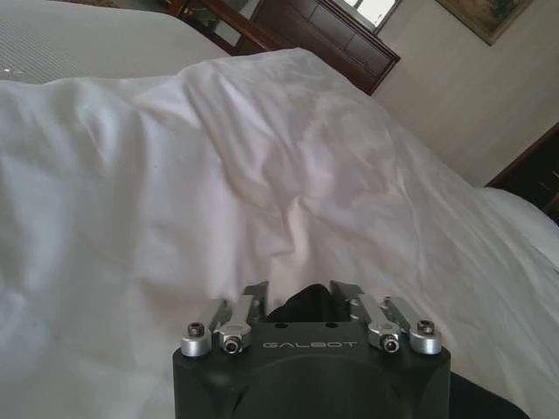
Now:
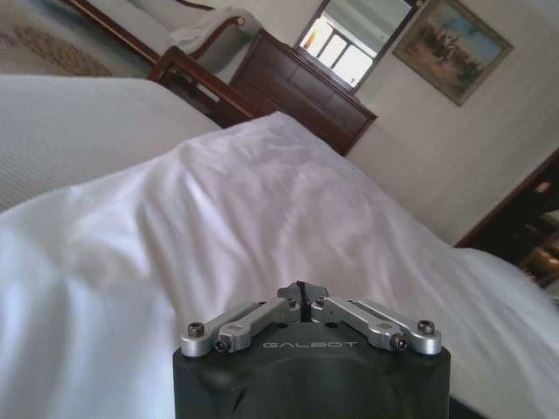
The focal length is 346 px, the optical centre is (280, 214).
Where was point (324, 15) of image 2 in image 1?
out of view
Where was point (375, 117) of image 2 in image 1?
[398, 59]
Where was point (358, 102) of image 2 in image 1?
[381, 43]
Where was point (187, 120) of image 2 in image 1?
[209, 55]
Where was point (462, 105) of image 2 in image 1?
[493, 44]
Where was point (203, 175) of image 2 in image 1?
[234, 80]
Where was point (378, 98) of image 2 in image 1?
[403, 38]
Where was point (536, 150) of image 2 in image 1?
out of view
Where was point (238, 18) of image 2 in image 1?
out of view
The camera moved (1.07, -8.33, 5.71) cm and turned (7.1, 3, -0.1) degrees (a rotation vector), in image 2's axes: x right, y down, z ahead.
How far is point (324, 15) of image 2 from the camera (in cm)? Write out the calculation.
Same point in image 1: out of view, so can't triangulate
Depth ≈ 297.1 cm
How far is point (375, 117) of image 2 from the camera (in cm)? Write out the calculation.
Same point in image 1: (398, 59)
Lens distortion: small
Corrected for the turn = (398, 59) rotated by (-7.1, -3, 0.1) degrees = (374, 110)
Shift in y = 110 - 117 = -7 px, too small to triangulate
Depth ≈ 280.7 cm
